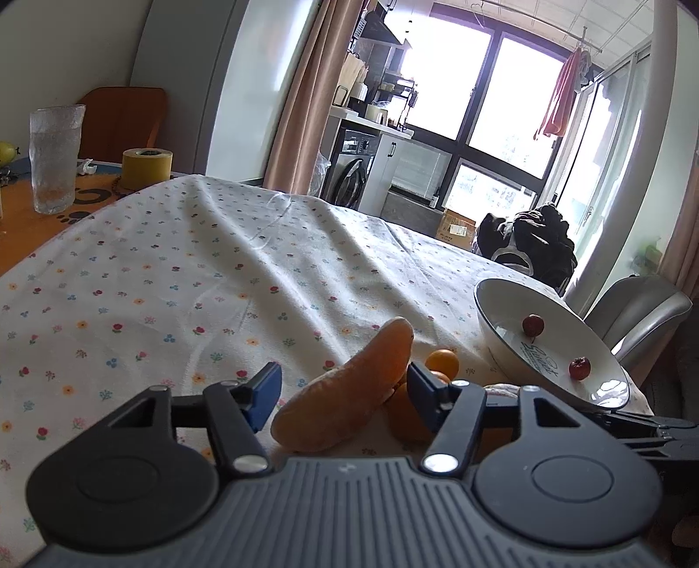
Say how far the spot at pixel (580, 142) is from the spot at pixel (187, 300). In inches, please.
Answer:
95.5 inches
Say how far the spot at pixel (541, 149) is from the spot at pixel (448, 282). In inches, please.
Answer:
102.9 inches
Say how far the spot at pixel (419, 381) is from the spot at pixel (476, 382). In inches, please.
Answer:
5.5 inches
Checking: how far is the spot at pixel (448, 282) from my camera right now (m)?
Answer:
0.397 metres
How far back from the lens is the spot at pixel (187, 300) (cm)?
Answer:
21.5 centimetres
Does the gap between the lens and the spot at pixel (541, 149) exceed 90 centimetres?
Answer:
Yes
